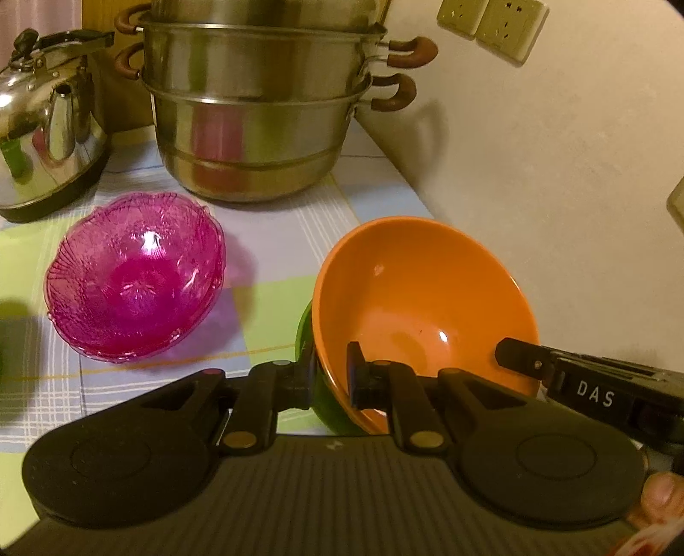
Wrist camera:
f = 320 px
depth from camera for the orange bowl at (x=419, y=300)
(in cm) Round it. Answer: 23 cm
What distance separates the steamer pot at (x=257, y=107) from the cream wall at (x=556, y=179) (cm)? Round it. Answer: 31 cm
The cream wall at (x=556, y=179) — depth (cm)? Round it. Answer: 27 cm
